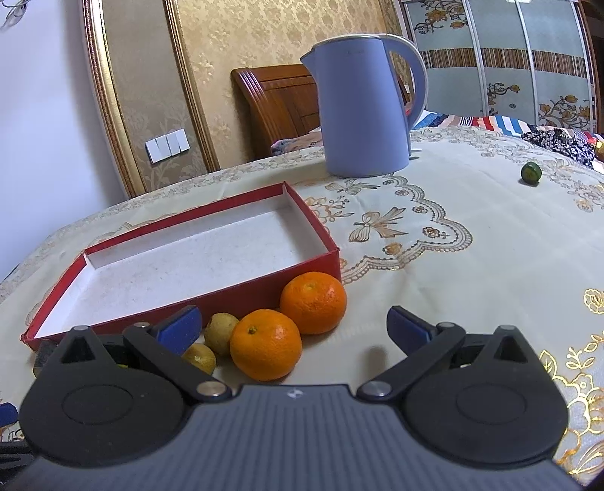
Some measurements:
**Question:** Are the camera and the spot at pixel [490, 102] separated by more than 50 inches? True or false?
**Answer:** True

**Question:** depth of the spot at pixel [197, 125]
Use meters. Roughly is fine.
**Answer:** Approx. 1.05 meters

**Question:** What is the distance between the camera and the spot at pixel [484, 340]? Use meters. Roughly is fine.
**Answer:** Approx. 0.08 meters

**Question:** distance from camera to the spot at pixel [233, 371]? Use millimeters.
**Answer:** Approx. 163 millimeters

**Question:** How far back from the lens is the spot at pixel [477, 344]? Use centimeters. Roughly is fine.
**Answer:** Approx. 7 centimeters

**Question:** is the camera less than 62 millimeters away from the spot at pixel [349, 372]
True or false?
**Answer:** False

